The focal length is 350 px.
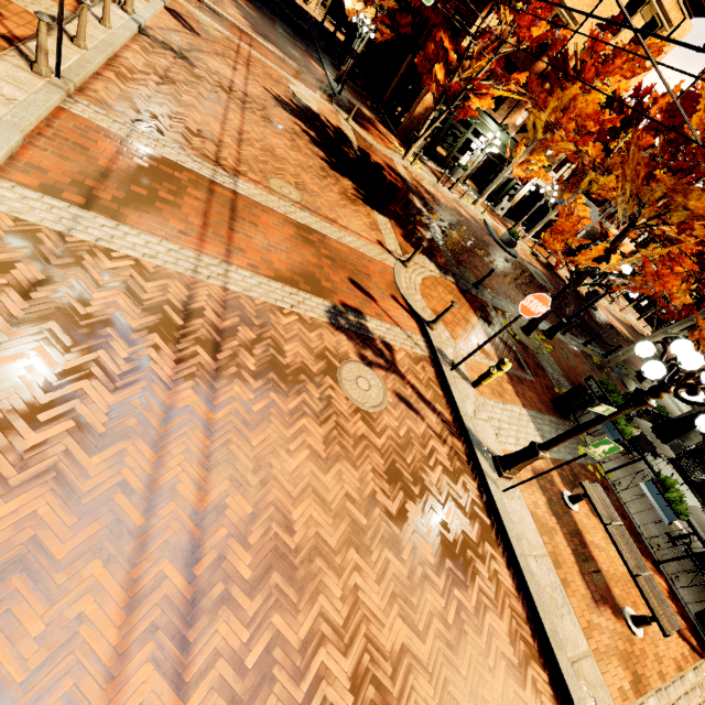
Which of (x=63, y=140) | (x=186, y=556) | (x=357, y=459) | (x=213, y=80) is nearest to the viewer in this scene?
(x=186, y=556)

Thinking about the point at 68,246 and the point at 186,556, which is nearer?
the point at 186,556

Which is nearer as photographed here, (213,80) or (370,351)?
(370,351)

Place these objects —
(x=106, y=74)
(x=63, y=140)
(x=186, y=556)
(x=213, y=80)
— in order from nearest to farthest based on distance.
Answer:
(x=186, y=556)
(x=63, y=140)
(x=106, y=74)
(x=213, y=80)

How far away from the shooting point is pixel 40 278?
399 centimetres

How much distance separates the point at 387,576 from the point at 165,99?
10.6 m

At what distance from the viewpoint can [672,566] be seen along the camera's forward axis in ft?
26.4

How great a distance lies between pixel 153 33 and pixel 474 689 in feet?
53.1

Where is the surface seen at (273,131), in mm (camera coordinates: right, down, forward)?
(-2444, -6853, 10938)

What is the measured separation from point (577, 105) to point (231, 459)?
2273cm

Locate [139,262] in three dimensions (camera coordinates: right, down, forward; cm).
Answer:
(-298, -125, 492)

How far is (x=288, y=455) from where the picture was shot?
4402mm

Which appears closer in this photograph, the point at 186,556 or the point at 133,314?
the point at 186,556

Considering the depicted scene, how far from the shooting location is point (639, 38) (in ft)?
11.1

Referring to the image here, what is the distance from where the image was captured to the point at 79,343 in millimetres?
3812

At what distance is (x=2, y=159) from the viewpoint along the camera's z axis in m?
4.61

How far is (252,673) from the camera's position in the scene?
2.97 meters

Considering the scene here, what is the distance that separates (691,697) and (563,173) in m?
29.2

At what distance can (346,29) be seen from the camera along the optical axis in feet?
154

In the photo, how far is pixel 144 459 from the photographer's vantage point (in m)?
3.48

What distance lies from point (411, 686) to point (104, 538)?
3.33m

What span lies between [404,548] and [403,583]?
1.31 ft

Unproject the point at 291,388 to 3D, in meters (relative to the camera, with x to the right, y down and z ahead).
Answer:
(-0.88, 0.52, 5.09)
